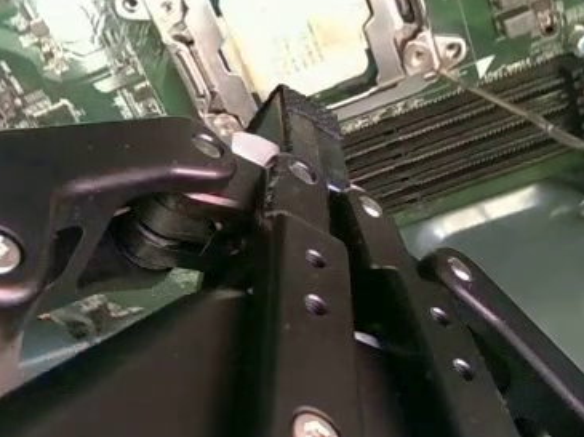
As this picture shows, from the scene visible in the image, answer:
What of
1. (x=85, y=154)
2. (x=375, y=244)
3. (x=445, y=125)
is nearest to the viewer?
(x=85, y=154)

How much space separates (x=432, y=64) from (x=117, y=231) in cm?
14.2

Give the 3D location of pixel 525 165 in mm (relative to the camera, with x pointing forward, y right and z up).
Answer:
(243, 88, 20)

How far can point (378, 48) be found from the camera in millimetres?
209

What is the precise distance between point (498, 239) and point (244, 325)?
176 millimetres

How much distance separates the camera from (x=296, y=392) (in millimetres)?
71

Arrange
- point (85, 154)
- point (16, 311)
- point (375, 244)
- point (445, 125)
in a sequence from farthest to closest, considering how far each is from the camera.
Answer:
1. point (445, 125)
2. point (375, 244)
3. point (85, 154)
4. point (16, 311)

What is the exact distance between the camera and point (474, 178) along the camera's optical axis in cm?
24.5

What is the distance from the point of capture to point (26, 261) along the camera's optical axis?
0.235 ft

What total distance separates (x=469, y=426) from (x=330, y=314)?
21 mm

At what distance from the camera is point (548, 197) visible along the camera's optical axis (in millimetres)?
247

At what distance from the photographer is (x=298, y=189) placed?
12.1 cm

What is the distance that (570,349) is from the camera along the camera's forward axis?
0.626 feet

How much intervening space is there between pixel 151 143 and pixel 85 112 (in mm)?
133

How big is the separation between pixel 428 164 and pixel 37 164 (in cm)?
17.7

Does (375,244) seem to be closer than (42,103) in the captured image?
Yes

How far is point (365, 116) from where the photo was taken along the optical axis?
0.230 m

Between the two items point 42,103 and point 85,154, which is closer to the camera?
point 85,154

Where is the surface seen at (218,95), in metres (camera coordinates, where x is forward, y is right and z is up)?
(0.218, -0.026, 0.043)

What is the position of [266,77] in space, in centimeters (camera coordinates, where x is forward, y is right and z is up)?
(21.2, -0.9, 4.8)

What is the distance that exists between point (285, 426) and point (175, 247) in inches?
2.13

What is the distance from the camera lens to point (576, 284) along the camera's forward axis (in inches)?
8.26

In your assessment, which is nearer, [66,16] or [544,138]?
[66,16]
